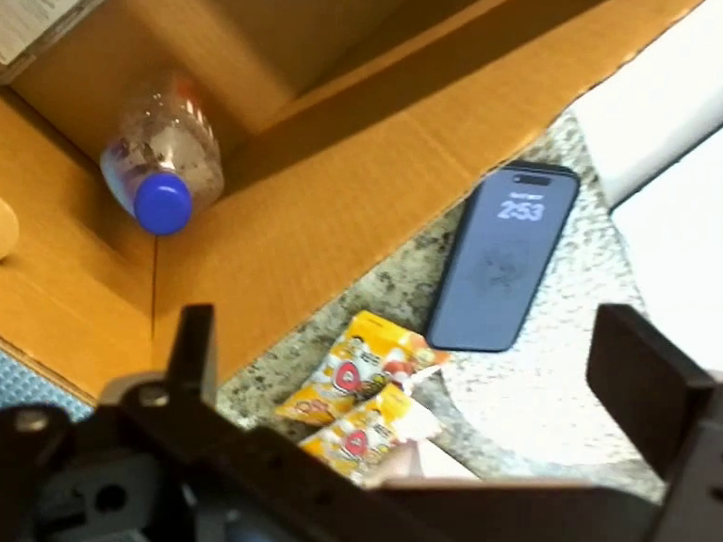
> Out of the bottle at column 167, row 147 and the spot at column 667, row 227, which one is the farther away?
For the bottle at column 167, row 147 versus the spot at column 667, row 227, the deeper object is the spot at column 667, row 227.
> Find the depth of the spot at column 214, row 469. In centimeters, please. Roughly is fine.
Along the camera's viewing axis, the spot at column 214, row 469 is 9 centimeters out.
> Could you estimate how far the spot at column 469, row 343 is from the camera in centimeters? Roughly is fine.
Relative to the camera, the spot at column 469, row 343 sits at a depth of 52 centimeters.
